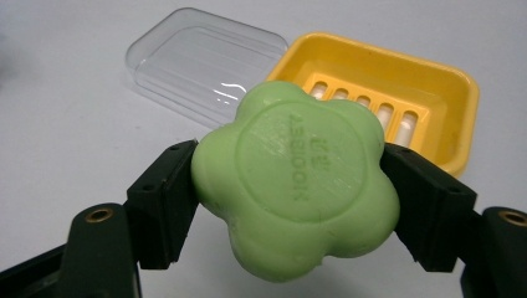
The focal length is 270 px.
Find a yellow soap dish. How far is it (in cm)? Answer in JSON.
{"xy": [419, 93], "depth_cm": 19.9}
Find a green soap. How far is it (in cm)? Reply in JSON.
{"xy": [291, 181], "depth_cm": 7.0}
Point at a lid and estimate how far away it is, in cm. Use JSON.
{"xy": [204, 56], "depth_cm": 25.6}
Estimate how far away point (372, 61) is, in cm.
20.2
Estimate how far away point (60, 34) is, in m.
0.288
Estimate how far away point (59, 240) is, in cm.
16.9
